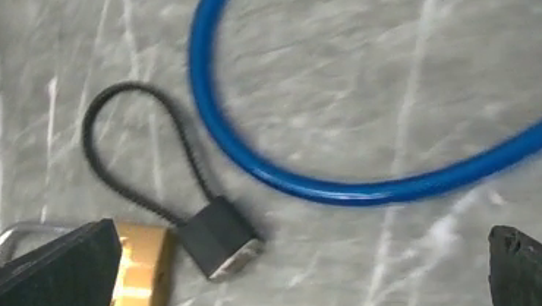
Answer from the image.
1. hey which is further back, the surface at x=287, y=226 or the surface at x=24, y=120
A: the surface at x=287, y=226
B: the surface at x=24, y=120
B: the surface at x=24, y=120
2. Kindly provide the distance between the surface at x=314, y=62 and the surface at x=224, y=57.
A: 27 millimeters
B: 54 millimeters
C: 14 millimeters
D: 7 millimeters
B: 54 millimeters
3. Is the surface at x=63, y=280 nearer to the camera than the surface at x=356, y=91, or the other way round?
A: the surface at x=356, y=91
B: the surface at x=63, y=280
B: the surface at x=63, y=280
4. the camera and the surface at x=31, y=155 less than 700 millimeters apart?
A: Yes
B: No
A: Yes
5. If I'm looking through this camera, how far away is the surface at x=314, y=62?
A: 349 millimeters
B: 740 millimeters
A: 349 millimeters
